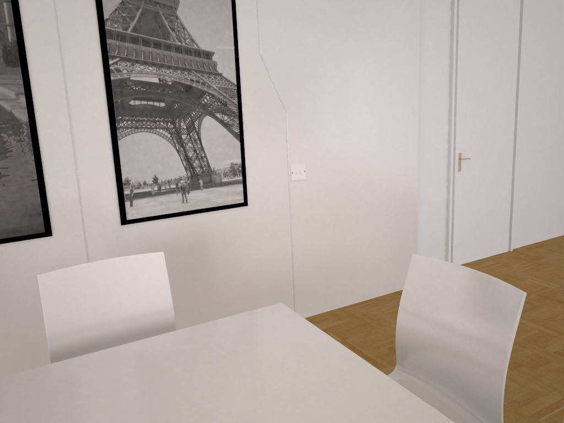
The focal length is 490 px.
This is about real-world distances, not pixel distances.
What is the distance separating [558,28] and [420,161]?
2042 millimetres

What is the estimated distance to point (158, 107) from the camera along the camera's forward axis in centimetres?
274

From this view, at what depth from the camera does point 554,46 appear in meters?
4.62

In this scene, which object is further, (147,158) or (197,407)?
(147,158)

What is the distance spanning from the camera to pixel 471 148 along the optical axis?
13.9 ft

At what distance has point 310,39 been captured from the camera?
3161mm

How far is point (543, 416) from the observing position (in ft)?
7.60

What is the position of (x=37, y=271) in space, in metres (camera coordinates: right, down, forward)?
(-1.30, 0.37, 2.59)

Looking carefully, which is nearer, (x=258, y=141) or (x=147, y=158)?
(x=147, y=158)

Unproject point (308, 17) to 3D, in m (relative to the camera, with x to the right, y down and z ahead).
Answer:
(0.17, -1.18, 3.13)

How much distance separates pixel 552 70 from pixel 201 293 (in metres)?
3.93

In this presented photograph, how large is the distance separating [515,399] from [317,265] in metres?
1.47

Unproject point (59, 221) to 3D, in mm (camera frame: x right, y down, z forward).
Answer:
(-1186, 109, 2599)

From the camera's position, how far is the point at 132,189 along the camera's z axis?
8.99ft

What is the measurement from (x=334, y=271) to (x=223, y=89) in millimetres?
1519

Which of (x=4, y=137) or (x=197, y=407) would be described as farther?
(x=4, y=137)

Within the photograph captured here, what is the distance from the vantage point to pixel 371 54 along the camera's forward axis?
3.41m

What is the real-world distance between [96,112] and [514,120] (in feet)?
12.1

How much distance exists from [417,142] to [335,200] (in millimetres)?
841

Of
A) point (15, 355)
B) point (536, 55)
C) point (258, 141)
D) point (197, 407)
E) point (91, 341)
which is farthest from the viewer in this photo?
point (536, 55)

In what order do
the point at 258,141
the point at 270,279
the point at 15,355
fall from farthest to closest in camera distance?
the point at 270,279 → the point at 258,141 → the point at 15,355

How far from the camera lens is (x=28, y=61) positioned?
7.94 feet

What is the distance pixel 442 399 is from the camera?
1.73 metres
